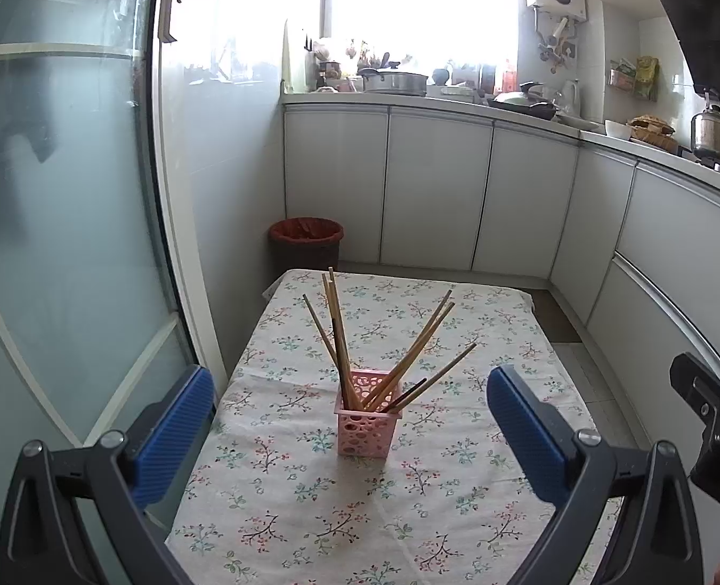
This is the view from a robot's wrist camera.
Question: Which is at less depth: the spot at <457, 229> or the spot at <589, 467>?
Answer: the spot at <589, 467>

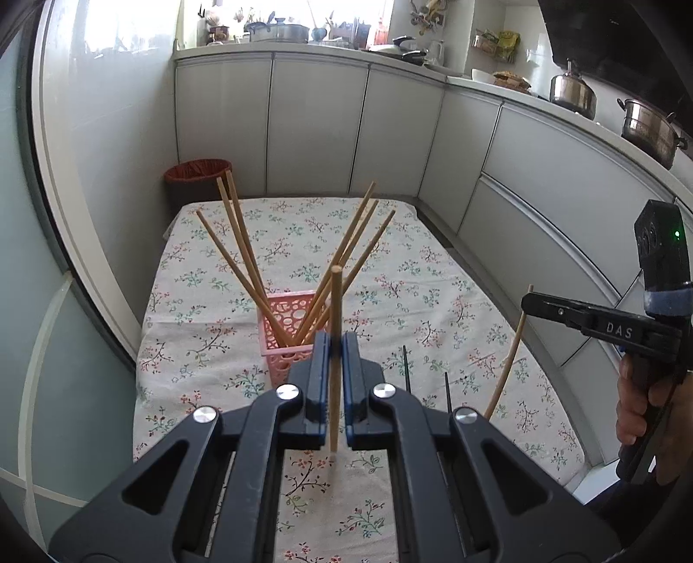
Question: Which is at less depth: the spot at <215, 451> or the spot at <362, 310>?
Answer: the spot at <215, 451>

